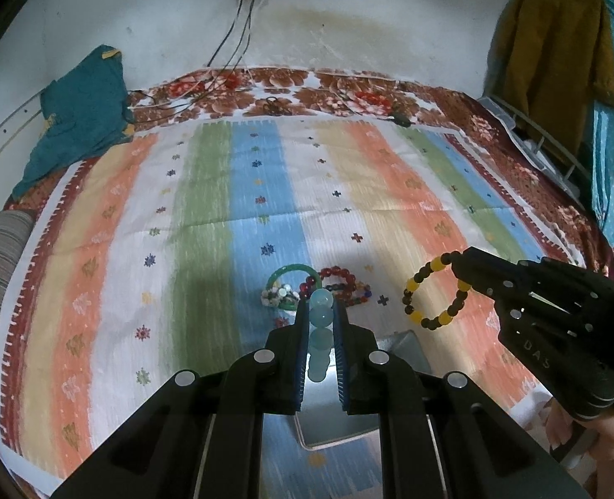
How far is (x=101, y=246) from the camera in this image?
0.339 meters

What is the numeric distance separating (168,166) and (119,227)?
18.8cm

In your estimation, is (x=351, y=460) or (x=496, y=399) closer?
(x=351, y=460)

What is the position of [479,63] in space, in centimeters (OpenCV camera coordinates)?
(85.5, -94.4, 80.4)

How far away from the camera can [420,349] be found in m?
0.238

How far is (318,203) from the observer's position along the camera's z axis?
1.474 feet

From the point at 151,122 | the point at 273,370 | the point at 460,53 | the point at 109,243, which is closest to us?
the point at 273,370

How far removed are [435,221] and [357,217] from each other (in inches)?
6.58

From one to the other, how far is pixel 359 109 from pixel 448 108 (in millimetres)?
458

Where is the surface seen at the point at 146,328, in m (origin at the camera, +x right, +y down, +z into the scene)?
(-0.209, 0.102, 0.273)

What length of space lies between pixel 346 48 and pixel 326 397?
3.611 ft

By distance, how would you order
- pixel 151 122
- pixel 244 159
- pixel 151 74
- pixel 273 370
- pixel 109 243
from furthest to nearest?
pixel 151 74, pixel 151 122, pixel 244 159, pixel 109 243, pixel 273 370

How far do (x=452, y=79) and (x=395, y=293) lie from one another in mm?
1195

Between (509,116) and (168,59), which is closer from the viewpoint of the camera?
(168,59)

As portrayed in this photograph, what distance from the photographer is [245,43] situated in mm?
698

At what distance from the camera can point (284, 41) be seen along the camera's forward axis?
2.365ft

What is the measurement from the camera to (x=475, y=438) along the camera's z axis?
0.038 m

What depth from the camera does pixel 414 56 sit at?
810 millimetres

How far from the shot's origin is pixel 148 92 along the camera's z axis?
26.95 inches

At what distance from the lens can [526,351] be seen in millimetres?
79

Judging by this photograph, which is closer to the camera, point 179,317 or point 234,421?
point 234,421

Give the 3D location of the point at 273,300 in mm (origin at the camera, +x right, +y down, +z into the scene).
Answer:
(-43, 66, 325)

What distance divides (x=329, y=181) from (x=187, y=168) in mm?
302
